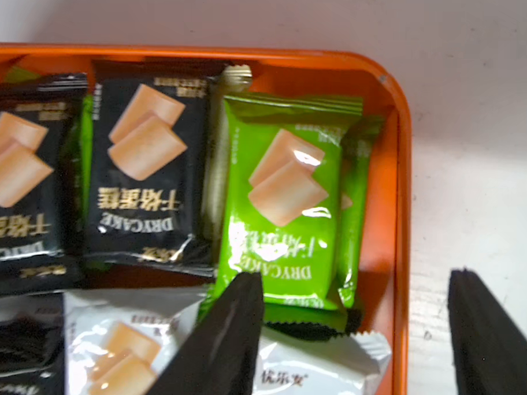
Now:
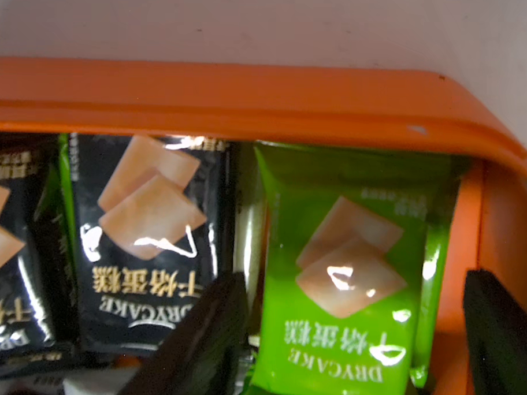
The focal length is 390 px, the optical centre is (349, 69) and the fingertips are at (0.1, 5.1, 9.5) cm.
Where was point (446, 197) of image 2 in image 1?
[363, 142]
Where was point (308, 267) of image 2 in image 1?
[258, 185]
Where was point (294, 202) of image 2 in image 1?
[249, 135]
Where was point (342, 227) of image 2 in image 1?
[282, 152]
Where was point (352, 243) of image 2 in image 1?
[289, 165]
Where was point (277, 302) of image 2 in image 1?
[234, 217]
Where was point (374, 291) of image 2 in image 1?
[304, 202]
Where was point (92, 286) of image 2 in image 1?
[97, 203]
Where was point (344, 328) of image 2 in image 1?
[283, 235]
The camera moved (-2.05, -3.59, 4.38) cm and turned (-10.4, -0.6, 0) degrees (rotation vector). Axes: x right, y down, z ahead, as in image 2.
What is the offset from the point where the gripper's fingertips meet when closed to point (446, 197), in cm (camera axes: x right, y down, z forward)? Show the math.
In image 1: (363, 142)
Lens distortion: small
Corrected for the turn = (363, 142) rotated by (10.4, 0.6, 0) degrees = (367, 70)
Disparity in y = 70 − 197 = -127 px
Pixels from centre = 70 − 69 = 1 px
Depth = (focal length × move down − pixels from centre × move ahead) / disparity = (390 × (-3.59) − 1 × 4.38) / (-127) = (-1400.1 − 4.38) / (-127) = -1404.48 / (-127) = 11.1 cm
Right of the camera ≈ 2.7 cm
Down from the camera ≈ 3.4 cm
From the fingertips = (right, down, depth) − fingertips = (2.7, 3.4, 11.1) − (0.1, 5.1, 9.5) = (2.6, -1.7, 1.6) cm
Would the fingertips close on that exact spot? no
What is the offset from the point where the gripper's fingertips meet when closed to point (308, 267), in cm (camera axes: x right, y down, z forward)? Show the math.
In image 1: (258, 185)
Lens distortion: small
Corrected for the turn = (258, 185) rotated by (10.4, 0.6, 0) degrees = (265, 111)
Disparity in y = 111 − 267 = -156 px
Pixels from centre = 111 − 69 = 42 px
Depth = (focal length × move down − pixels from centre × move ahead) / disparity = (390 × (-3.59) − 42 × 4.38) / (-156) = (-1400.1 − 183.96) / (-156) = -1584.06 / (-156) = 10.2 cm
Right of the camera ≈ -1.1 cm
Down from the camera ≈ 4.8 cm
From the fingertips = (right, down, depth) − fingertips = (-1.1, 4.8, 10.2) − (0.1, 5.1, 9.5) = (-1.2, -0.3, 0.7) cm
Would the fingertips close on that exact spot? maybe
